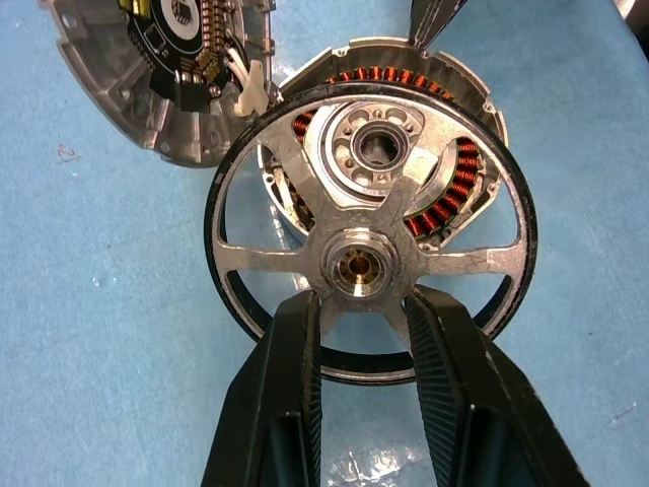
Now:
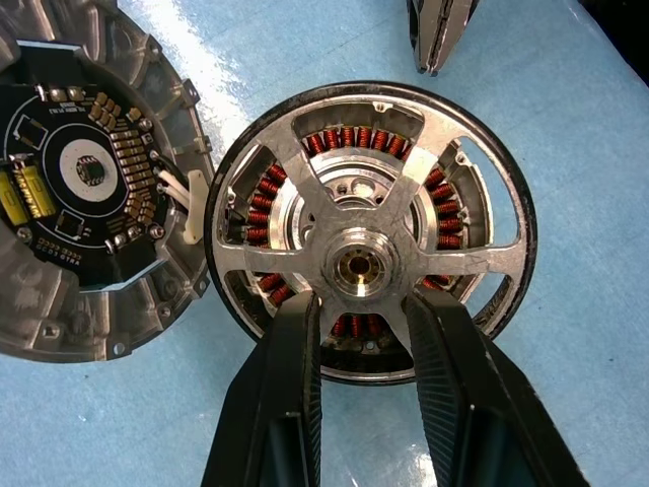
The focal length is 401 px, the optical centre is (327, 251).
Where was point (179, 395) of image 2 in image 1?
[188, 281]
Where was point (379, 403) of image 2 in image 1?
[370, 326]
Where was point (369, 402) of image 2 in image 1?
[361, 323]
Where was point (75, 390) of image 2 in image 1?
[94, 256]
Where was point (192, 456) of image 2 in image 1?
[186, 338]
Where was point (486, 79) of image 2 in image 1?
[522, 65]
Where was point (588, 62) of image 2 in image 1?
[617, 69]
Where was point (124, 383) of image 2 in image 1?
[140, 259]
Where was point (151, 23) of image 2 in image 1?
out of view
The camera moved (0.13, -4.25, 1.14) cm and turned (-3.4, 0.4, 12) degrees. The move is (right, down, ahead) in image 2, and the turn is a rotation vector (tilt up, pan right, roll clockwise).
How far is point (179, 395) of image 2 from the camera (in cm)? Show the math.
Same point in image 1: (188, 281)
Lens distortion: small
Corrected for the turn = (188, 281) rotated by (3.4, -0.4, -12) degrees = (192, 286)
Parallax in y = 286 - 395 = -109 px
Pixels from centre = 286 - 251 = 35 px
Depth = (focal length * move down - pixels from centre * move ahead) / parallax = (401 * (-4.25) - 35 * 1.14) / (-109) = (-1704.25 - 39.9) / (-109) = -1744.15 / (-109) = 16.0 cm
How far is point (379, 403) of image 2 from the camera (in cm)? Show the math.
Same point in image 1: (370, 326)
Lens distortion: small
Corrected for the turn = (370, 326) rotated by (3.4, -0.4, -12) degrees = (379, 292)
Parallax in y = 292 - 403 = -111 px
Pixels from centre = 292 - 251 = 41 px
Depth = (focal length * move down - pixels from centre * move ahead) / parallax = (401 * (-4.25) - 41 * 1.14) / (-111) = (-1704.25 - 46.74) / (-111) = -1750.99 / (-111) = 15.8 cm
